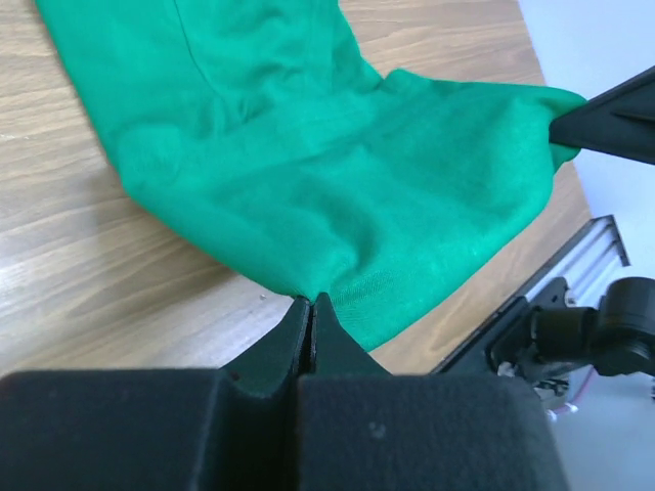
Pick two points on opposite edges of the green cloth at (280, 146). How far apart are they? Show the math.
Physical span ≈ 27.4 cm
Edge pixels: (64, 62), (512, 237)
Span in the image = √((512 - 64)² + (237 - 62)²) = 481 px
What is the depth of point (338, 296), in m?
0.155
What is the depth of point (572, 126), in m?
0.251
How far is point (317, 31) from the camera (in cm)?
34.1
